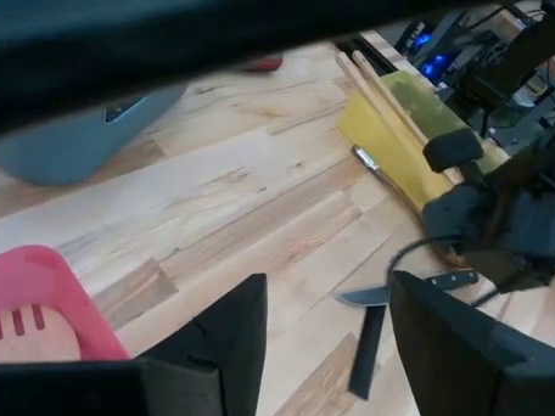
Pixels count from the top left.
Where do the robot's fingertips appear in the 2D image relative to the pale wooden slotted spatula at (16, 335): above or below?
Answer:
In the 2D image, the robot's fingertips are above the pale wooden slotted spatula at (16, 335).
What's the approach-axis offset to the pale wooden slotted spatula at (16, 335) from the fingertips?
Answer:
Depth-wise, along the approach, the pale wooden slotted spatula at (16, 335) lies in front of the fingers by 13.1 cm.
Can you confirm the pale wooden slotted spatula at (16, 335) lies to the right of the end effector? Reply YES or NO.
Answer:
NO.
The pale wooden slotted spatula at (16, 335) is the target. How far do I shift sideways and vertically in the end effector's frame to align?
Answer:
In the gripper's frame, pointing the fingers straight at the pale wooden slotted spatula at (16, 335) calls for a shift of 20.6 cm left and 11.1 cm down.
